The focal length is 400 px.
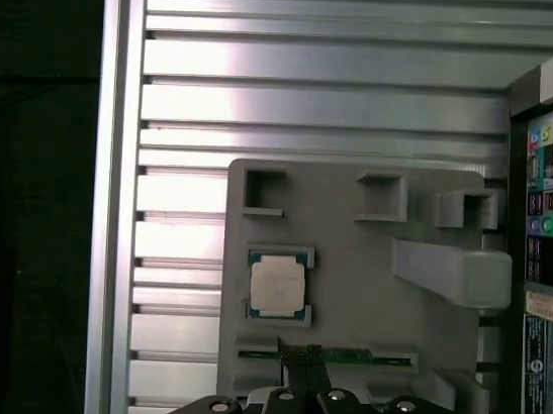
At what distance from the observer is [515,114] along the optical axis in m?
0.32

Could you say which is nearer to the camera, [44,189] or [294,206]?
[294,206]

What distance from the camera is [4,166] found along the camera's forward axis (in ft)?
3.92

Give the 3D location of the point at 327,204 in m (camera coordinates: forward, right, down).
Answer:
(0.339, 0.043, -0.002)

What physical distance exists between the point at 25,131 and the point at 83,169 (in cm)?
20.7

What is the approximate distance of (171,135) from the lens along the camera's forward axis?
0.35 meters

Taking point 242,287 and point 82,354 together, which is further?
point 82,354

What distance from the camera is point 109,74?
1.152 ft

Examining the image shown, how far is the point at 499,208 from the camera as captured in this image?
13.54 inches

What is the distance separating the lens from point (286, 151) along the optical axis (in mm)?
349

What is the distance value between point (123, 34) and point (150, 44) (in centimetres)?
2.6

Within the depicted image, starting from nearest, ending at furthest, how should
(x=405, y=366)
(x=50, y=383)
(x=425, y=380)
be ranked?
1. (x=405, y=366)
2. (x=425, y=380)
3. (x=50, y=383)

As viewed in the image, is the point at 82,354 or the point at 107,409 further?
the point at 82,354

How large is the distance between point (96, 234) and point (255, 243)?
0.452 feet

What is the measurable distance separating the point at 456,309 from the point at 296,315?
0.447ft

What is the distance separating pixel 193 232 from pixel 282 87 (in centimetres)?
14.8

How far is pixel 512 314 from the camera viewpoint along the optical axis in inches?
13.01

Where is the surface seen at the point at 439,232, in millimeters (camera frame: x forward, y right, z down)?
(338, 138, 22)

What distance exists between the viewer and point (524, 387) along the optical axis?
1.068 ft

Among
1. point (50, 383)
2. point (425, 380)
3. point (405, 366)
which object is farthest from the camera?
point (50, 383)

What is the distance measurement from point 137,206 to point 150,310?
91 mm

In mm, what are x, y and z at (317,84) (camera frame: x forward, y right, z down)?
(351, 36, -107)

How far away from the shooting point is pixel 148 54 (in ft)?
1.16
